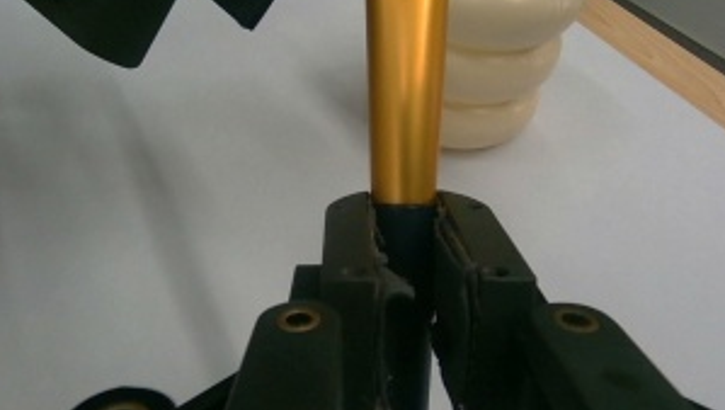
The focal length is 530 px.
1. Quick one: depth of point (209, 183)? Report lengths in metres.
0.270 m
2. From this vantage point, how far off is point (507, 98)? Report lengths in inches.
10.9 in
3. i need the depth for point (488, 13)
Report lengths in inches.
9.3 in
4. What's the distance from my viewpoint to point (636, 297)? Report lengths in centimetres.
25.3 cm
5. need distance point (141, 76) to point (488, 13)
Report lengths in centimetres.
20.7 cm
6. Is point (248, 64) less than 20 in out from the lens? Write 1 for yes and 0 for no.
1
